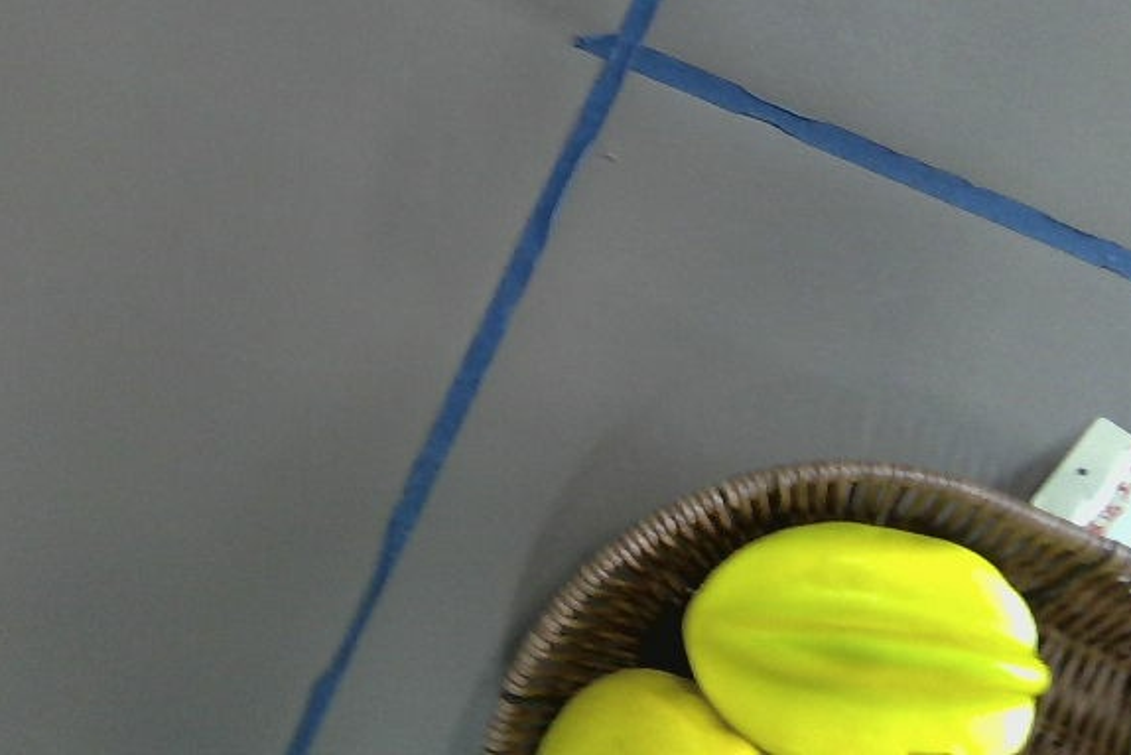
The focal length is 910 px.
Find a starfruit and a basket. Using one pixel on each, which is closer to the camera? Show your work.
Starfruit: at (842, 637), depth ≈ 25.0 cm
Basket: at (1092, 592), depth ≈ 28.7 cm
Comparison: 25.0 < 28.7
Answer: starfruit
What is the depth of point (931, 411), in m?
0.322
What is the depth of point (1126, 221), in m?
0.320
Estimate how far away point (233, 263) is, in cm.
34.0
